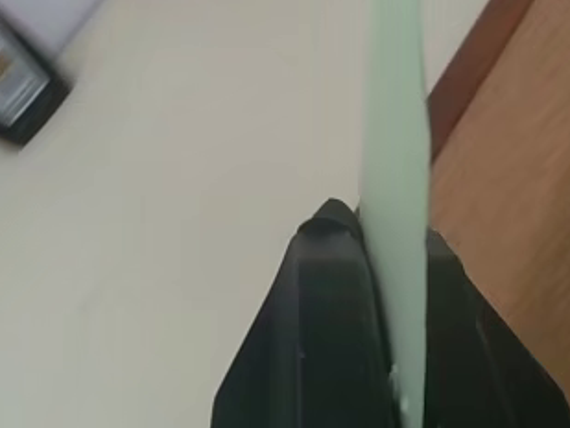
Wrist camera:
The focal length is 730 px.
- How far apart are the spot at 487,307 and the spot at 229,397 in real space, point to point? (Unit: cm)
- Straight line: 2.7 centimeters.
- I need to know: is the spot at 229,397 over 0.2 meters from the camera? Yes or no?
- no
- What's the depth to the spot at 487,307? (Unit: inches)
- It's 2.9 inches away.
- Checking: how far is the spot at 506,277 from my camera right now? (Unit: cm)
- The spot at 506,277 sits about 20.2 centimeters away.
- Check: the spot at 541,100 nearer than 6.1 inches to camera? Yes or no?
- no
